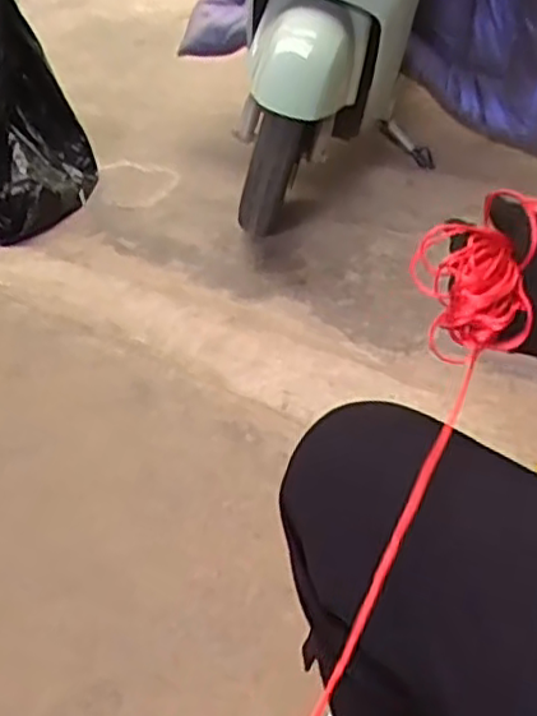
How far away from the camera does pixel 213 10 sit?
6.055ft

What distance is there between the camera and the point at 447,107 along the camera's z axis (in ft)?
5.956

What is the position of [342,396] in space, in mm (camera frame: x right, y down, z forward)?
(123, 63, 1312)

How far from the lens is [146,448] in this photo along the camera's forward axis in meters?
1.186

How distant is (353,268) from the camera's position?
1611 millimetres

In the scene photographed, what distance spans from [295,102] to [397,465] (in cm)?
112.6

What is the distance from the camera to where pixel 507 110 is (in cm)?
175.8

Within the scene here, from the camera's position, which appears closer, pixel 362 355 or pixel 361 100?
pixel 362 355

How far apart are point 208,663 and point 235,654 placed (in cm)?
3.6

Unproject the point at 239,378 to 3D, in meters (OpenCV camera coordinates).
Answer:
(-0.049, 0.034, 1.314)

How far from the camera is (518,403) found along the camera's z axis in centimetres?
122.3

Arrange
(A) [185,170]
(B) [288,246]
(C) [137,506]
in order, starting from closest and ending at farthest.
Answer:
(C) [137,506] → (B) [288,246] → (A) [185,170]

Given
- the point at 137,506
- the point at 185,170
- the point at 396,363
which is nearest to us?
the point at 137,506

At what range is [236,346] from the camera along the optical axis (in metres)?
1.389

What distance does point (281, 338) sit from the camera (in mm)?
1402

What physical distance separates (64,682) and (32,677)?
3.8 cm

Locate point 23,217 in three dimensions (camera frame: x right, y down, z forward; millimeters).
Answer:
(-541, -310, 1698)

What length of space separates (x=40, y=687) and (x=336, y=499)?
0.567 m

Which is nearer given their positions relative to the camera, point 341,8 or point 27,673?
point 27,673

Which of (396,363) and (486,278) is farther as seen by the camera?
(396,363)

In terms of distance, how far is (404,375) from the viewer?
4.450 feet

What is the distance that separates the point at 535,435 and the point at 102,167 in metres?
1.276

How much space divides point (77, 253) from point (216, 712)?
1082 mm
